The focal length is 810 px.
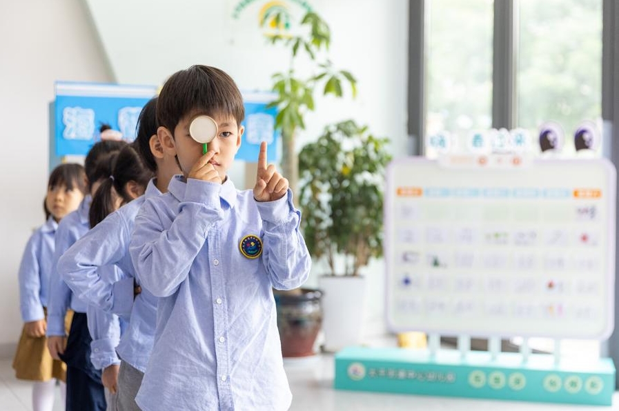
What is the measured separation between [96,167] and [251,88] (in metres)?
3.06

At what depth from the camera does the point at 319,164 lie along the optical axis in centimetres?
489

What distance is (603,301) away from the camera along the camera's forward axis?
12.3ft

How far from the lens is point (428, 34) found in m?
5.71

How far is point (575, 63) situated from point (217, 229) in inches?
139

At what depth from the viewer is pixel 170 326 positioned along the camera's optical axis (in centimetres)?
137

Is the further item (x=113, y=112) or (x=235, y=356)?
(x=113, y=112)

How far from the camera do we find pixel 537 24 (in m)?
4.73

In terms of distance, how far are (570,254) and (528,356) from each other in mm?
539

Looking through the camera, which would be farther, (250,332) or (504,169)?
(504,169)

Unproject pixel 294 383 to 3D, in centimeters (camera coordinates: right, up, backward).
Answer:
(-8, -91, -415)

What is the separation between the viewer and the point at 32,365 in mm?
3008

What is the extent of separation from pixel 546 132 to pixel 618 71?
614 millimetres

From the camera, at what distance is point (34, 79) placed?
4770 millimetres

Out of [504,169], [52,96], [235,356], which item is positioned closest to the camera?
[235,356]

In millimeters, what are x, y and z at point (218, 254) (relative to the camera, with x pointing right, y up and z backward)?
(-156, -83, -1386)

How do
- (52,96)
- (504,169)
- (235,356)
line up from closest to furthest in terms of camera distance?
1. (235,356)
2. (504,169)
3. (52,96)

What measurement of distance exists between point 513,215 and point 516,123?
3.89ft

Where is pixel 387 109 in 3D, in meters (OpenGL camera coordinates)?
(0.55, 0.68, -5.75)

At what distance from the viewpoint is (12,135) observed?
4.72 m

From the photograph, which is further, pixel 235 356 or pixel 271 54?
pixel 271 54

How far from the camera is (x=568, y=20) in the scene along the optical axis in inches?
176

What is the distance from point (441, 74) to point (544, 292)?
2.17 meters
